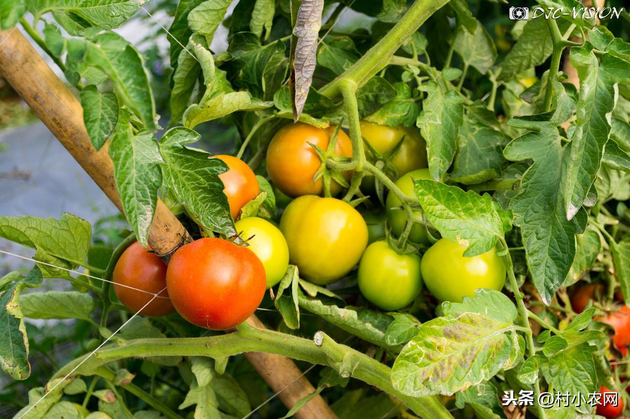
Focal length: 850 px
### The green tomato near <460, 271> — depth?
61.9 centimetres

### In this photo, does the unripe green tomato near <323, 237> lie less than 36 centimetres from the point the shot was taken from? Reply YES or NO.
NO

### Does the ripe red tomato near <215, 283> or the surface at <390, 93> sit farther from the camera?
The surface at <390, 93>

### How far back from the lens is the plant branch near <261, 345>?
62.0 centimetres

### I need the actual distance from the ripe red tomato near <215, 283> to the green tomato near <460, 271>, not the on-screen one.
18.2 centimetres

